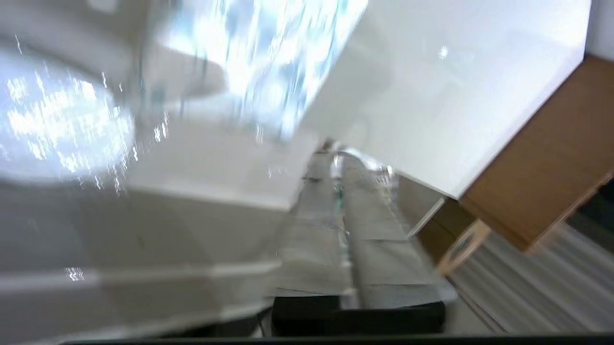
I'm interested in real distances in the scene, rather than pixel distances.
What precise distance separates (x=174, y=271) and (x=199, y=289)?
3.8 centimetres

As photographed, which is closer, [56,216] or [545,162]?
[56,216]

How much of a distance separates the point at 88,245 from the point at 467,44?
18.73 inches

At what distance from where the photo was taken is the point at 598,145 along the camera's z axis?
51.9 cm

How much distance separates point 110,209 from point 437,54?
17.27 inches

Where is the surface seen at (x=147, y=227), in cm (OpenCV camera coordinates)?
(-21.7, 6.9, 42.6)

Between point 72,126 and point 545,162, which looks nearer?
point 72,126

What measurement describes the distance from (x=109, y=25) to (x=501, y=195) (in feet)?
2.201

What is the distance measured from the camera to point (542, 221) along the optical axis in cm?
54.7

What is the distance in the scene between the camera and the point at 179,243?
436 millimetres

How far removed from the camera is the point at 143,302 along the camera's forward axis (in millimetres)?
336

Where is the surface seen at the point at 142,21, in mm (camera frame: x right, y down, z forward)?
(-176, -168, 335)

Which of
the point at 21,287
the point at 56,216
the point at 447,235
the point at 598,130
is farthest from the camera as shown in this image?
the point at 447,235

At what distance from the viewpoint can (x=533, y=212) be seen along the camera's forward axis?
0.558 metres

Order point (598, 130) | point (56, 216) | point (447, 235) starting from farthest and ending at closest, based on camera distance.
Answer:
point (447, 235) → point (598, 130) → point (56, 216)

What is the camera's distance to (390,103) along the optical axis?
1.054 ft

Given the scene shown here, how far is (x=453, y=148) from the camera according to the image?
47.6 centimetres

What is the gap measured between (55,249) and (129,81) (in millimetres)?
202

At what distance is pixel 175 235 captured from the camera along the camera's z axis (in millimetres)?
442

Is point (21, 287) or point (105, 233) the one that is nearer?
point (21, 287)

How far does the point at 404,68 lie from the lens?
29.7 centimetres

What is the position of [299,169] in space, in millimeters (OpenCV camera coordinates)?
(-14, -16, 644)

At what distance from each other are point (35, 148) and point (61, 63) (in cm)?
9.2
